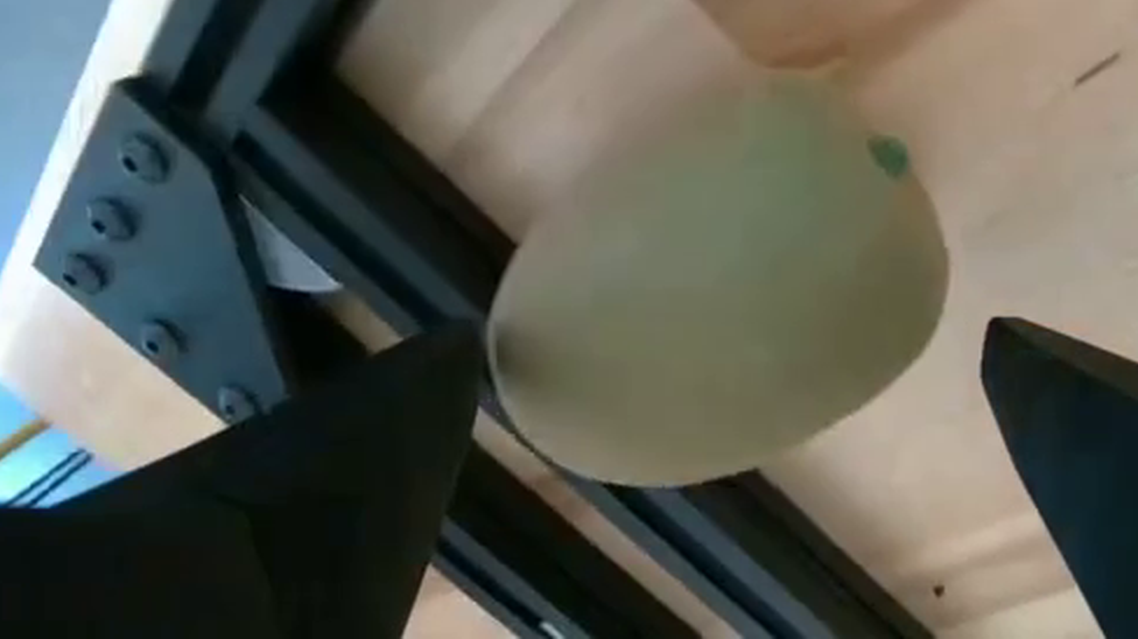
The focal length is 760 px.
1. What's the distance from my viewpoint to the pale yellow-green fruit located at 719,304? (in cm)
Roughly 9.6 cm from the viewpoint.
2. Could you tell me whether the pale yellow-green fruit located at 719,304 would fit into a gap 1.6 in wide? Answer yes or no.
No.
